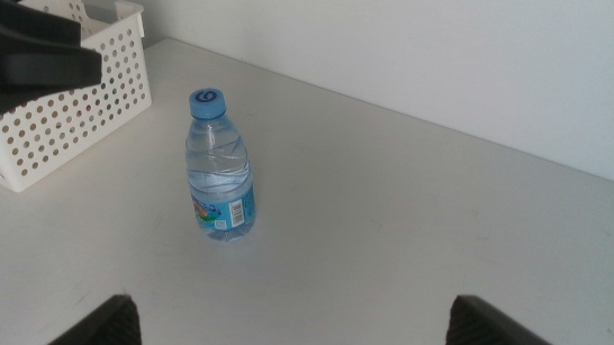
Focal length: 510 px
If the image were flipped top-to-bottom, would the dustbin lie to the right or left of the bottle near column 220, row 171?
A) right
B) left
B
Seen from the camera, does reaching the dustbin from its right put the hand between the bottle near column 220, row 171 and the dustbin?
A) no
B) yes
B
